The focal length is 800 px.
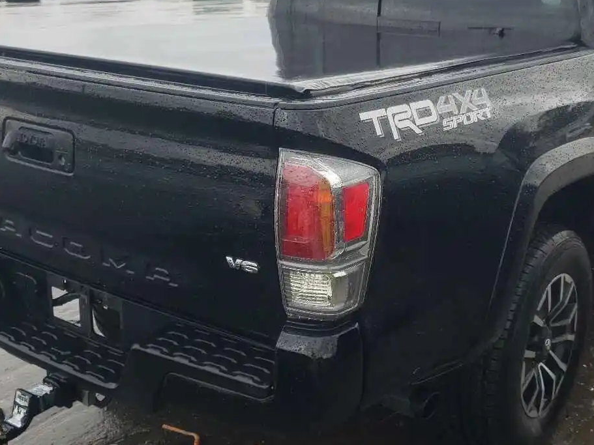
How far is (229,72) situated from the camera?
8.01 feet

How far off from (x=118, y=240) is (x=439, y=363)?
3.47 ft

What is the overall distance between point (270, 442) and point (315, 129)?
1688mm

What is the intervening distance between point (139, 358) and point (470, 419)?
3.97 ft

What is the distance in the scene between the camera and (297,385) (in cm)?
214

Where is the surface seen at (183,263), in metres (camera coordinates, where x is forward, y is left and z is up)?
(2.34, 0.32, -0.12)

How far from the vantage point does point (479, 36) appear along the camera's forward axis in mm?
3605

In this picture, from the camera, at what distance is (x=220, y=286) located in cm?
228

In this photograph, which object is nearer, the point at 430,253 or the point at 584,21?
the point at 430,253

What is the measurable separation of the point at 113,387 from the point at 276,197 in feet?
2.85

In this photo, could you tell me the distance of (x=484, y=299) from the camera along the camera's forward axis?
2580 mm

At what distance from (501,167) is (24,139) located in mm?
1522

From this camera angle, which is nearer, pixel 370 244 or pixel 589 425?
pixel 370 244

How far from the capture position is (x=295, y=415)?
2.19 metres

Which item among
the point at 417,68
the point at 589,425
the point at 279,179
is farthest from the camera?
the point at 589,425

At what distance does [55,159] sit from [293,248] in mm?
902

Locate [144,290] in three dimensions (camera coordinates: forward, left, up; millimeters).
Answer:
(2469, 450, -202)

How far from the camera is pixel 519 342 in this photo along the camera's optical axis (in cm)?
279

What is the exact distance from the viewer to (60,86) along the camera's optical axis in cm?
249

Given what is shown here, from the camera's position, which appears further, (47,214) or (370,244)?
(47,214)

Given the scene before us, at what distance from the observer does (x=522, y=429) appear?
2937mm

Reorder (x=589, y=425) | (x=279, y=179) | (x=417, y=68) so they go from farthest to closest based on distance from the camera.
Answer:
(x=589, y=425) > (x=417, y=68) > (x=279, y=179)

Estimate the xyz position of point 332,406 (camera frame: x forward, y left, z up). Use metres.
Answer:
(2.17, -0.10, -0.49)
